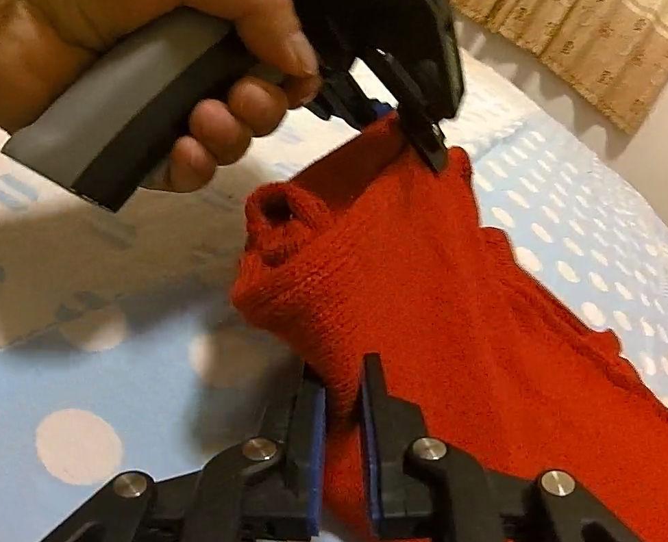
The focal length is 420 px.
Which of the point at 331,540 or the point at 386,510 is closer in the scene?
the point at 386,510

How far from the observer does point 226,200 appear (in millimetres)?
221

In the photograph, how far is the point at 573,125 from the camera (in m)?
1.762

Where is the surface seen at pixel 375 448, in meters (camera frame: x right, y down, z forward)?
(0.008, 0.037, 0.082)

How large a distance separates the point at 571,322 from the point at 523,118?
605 millimetres

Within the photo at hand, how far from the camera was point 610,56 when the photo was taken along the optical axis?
4.841 feet

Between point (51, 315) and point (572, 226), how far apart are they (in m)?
0.527

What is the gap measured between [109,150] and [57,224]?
0.087m

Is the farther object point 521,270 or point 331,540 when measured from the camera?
point 521,270

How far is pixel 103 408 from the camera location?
0.121m

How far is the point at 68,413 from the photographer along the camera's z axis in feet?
0.371

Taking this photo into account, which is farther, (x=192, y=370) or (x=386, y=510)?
(x=192, y=370)

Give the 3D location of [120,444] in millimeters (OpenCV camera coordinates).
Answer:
(-69, 56, 115)

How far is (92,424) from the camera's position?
0.378 feet

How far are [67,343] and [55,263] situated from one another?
39 mm

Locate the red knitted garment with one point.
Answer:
[442, 328]

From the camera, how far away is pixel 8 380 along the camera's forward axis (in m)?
0.108

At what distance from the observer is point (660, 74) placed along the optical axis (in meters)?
1.357
